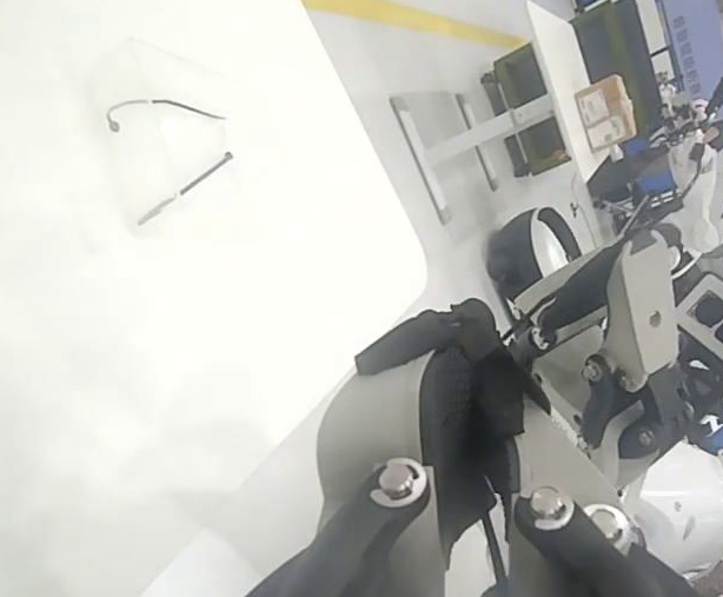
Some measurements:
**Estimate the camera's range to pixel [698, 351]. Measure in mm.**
Approximately 229 millimetres.

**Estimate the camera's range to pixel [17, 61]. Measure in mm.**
Approximately 332 millimetres.

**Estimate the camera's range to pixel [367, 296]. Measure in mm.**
Approximately 503 millimetres.

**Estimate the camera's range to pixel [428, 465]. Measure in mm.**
Approximately 106 millimetres.

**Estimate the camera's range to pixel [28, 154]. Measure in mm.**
Approximately 318 millimetres.

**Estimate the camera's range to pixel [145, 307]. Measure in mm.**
Approximately 335 millimetres.

